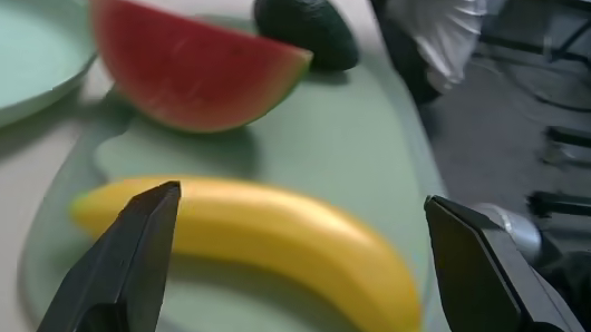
length of the watermelon wedge at pixel (201, 78)	10.0 centimetres.
gripper opening for the watermelon wedge at pixel (201, 78)	5.7 centimetres.
range the avocado at pixel (294, 15) to the banana at pixel (287, 234)	21.2 centimetres.
nearer to lens (the banana at pixel (287, 234) / the avocado at pixel (294, 15))	The banana.
sensor-to-watermelon wedge at pixel (201, 78) distance	22.6 centimetres.
